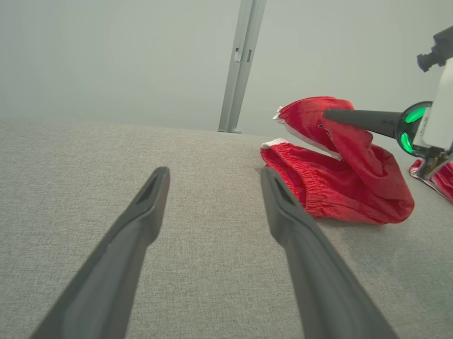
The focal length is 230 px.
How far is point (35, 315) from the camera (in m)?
0.162
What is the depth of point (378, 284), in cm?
22.3
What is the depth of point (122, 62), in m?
0.659
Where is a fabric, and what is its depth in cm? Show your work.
Position in the image: (349, 187)
Edge pixels: (286, 106), (382, 224)
Apparent size = sqrt((382 - 286)^2 + (224 - 106)^2) = 152 px
Physical size ≈ 19.0 cm
Depth = focal length * physical size / apparent size = 230 * 19.0 / 152 = 28.8 cm
